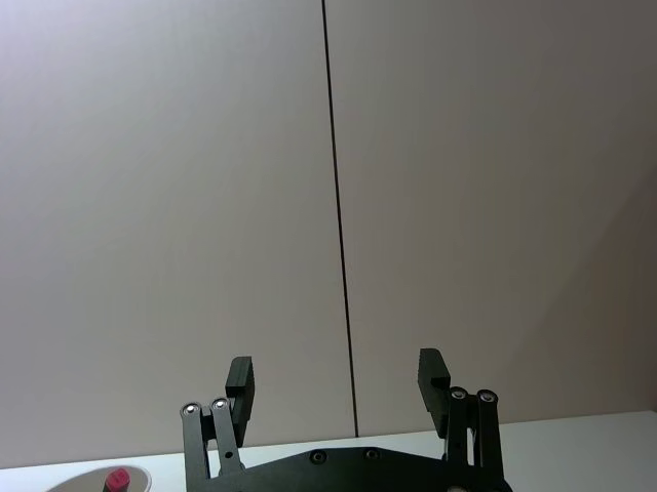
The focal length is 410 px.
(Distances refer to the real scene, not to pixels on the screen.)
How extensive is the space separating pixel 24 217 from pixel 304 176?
374 millimetres

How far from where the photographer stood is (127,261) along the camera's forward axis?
53.8cm

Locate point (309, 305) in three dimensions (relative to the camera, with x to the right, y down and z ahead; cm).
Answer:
(-2.3, 8.0, 54.4)

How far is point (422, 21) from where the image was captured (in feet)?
1.632

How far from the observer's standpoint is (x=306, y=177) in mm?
526

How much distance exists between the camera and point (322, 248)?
0.536 metres

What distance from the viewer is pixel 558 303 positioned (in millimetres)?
537

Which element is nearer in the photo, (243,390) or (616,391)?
(243,390)

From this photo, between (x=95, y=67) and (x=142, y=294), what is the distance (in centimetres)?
29.9

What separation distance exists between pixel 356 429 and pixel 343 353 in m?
0.114

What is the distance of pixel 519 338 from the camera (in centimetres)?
54.4

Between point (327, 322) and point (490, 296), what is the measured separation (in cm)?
22.0

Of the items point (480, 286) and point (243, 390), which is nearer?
point (243, 390)

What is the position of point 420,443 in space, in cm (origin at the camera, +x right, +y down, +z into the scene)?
(12.5, 26.3, 53.5)

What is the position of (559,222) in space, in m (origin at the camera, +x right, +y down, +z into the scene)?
(0.305, -0.031, 0.524)

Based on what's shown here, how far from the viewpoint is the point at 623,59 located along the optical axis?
0.493 meters

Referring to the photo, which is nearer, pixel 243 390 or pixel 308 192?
pixel 243 390

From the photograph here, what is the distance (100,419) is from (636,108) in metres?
0.821

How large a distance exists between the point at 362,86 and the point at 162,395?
19.51 inches

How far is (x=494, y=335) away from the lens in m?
0.544

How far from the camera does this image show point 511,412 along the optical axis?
0.556 meters
